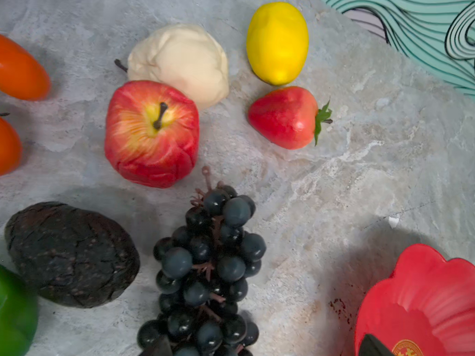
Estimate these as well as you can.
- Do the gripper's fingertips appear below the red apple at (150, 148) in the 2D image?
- Yes.
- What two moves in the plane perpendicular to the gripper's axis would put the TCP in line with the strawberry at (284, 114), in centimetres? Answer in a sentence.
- The in-plane displacement from the gripper axis to the strawberry at (284, 114) amounts to 1.9cm right and 6.2cm up.
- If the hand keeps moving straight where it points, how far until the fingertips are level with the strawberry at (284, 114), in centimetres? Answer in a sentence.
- Depth-wise, along the approach, the strawberry at (284, 114) lies in front of the fingers by 18.3cm.
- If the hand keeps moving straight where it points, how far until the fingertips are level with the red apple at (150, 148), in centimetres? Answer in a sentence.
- Depth-wise, along the approach, the red apple at (150, 148) lies in front of the fingers by 9.0cm.
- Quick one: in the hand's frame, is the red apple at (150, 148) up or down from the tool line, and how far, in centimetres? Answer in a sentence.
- For the arm to point straight at the red apple at (150, 148), its up/down shift in the gripper's frame is 5.3cm up.
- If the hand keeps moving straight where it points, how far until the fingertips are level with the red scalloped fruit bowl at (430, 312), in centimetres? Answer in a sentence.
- Depth-wise, along the approach, the red scalloped fruit bowl at (430, 312) lies in front of the fingers by 13.7cm.
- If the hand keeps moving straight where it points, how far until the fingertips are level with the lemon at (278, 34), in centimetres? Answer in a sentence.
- Depth-wise, along the approach, the lemon at (278, 34) lies in front of the fingers by 22.3cm.
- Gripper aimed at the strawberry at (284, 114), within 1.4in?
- no
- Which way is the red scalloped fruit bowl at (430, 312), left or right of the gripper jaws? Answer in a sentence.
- To reach the red scalloped fruit bowl at (430, 312), the hand has to go right.
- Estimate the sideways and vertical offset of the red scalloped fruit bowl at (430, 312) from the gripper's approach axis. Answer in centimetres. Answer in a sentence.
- The in-plane displacement from the gripper axis to the red scalloped fruit bowl at (430, 312) amounts to 20.1cm right and 14.5cm down.
